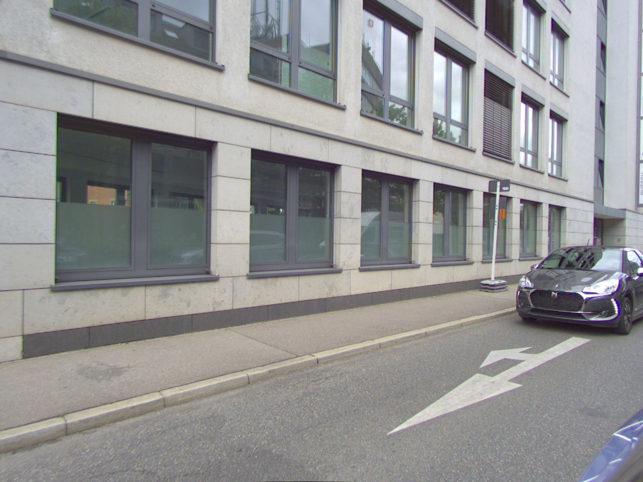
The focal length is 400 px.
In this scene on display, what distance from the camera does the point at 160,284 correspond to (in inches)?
214

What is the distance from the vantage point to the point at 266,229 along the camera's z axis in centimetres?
688

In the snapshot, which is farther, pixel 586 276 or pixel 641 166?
pixel 641 166

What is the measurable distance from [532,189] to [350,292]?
9.70 meters

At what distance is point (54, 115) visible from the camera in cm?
454

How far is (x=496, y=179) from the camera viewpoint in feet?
37.9

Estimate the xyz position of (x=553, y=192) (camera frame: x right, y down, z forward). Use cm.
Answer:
(891, -180, 1569)

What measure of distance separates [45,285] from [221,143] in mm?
2967

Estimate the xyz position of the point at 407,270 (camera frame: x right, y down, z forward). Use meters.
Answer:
(1.99, 0.67, 9.34)

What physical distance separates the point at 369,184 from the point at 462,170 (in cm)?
276

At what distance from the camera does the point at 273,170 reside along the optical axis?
1002 centimetres

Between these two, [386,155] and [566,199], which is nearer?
[386,155]

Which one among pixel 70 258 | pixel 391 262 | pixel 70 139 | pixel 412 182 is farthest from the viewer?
pixel 412 182

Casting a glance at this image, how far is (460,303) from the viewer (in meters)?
8.92

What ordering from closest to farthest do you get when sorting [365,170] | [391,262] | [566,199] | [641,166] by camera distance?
1. [365,170]
2. [391,262]
3. [566,199]
4. [641,166]

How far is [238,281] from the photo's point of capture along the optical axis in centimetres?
627

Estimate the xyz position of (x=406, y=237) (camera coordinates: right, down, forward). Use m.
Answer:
(2.08, -0.09, 9.90)

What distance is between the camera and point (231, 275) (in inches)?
245

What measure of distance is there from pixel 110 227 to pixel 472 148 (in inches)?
380

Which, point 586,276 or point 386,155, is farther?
point 386,155

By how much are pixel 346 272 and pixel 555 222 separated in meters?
12.5

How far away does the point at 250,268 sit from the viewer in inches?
252

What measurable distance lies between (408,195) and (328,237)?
297 centimetres
